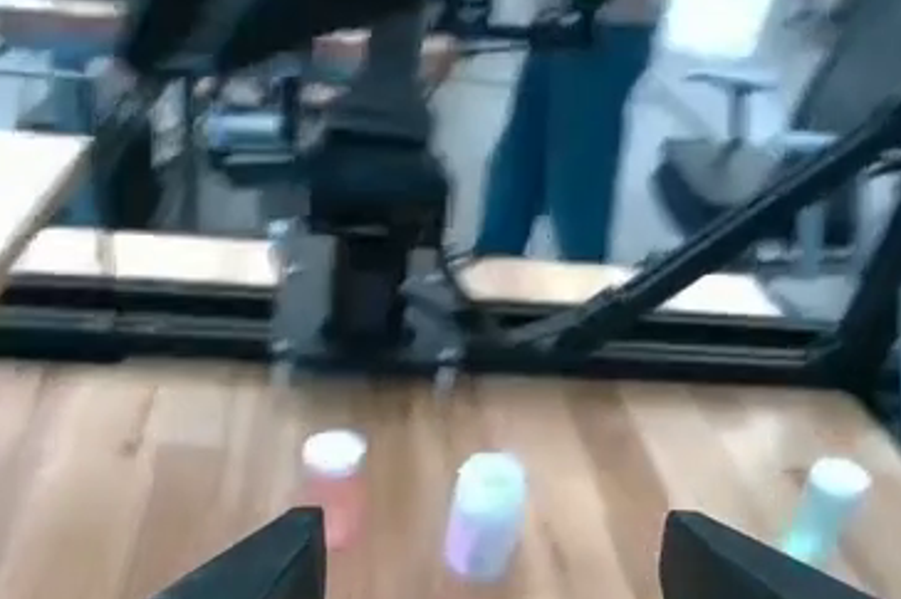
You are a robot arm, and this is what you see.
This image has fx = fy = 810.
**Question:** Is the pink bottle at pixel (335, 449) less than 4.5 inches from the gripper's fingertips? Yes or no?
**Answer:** No.

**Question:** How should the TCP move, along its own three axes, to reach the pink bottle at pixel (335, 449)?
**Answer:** Left: 2.3 inches, then down: 3.5 inches, then forward: 9.9 inches.

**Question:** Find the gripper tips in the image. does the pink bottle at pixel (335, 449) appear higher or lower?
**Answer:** Higher.

